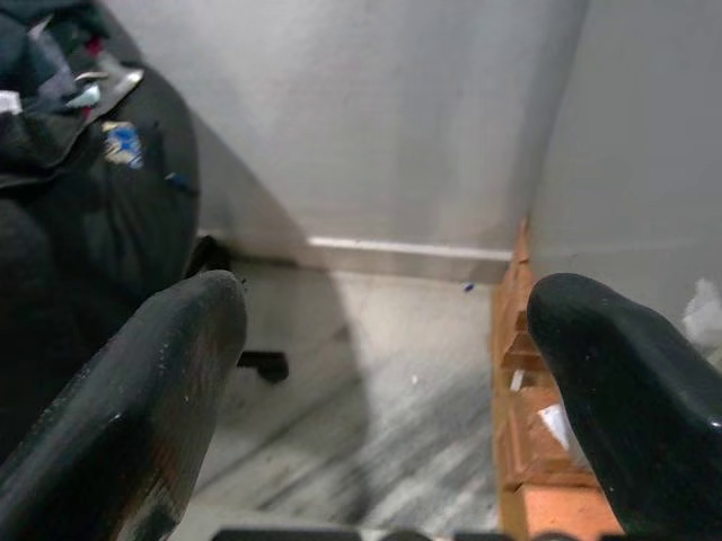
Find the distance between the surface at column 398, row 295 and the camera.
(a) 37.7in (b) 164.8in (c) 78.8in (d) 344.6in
(a) 37.7in
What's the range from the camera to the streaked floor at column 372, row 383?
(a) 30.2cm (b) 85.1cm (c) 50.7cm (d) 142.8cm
(b) 85.1cm
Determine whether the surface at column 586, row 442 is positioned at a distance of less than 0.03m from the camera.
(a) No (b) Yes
(a) No
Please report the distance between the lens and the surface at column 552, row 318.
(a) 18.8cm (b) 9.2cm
(b) 9.2cm
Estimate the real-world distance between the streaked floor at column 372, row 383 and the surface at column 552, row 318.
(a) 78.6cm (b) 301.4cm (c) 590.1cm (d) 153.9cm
(a) 78.6cm
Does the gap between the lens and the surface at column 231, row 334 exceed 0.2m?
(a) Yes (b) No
(b) No
